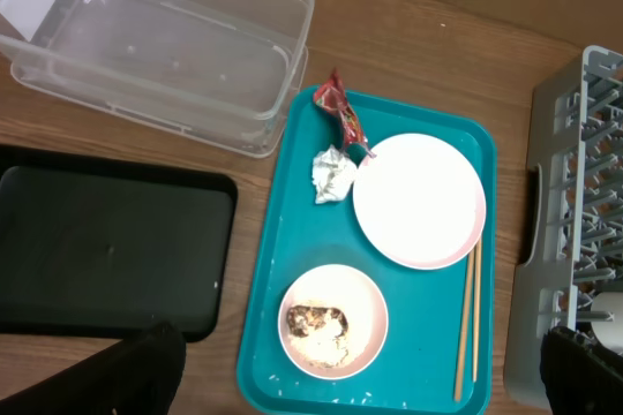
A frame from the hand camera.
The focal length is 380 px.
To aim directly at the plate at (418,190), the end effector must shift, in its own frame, down.
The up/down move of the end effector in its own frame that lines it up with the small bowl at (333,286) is 20.7 cm down.
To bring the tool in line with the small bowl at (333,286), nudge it left.
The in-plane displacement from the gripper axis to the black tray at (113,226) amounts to 28.6 cm left and 13.2 cm down.
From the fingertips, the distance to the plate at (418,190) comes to 43.3 cm.
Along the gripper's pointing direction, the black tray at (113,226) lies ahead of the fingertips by 29.9 cm.
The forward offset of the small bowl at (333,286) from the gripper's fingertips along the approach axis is 29.0 cm.
